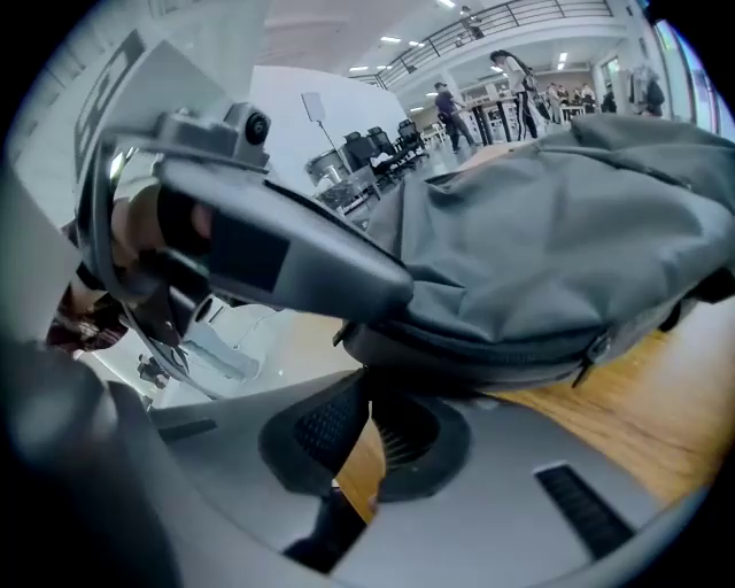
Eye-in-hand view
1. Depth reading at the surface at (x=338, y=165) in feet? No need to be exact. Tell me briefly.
That's 8 feet.
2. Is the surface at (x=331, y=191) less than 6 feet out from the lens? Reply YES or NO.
YES
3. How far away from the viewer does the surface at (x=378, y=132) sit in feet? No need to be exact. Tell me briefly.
10 feet from the camera.
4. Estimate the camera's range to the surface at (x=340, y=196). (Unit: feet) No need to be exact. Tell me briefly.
That's 4 feet.
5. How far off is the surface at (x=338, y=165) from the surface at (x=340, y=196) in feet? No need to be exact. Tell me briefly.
6 feet
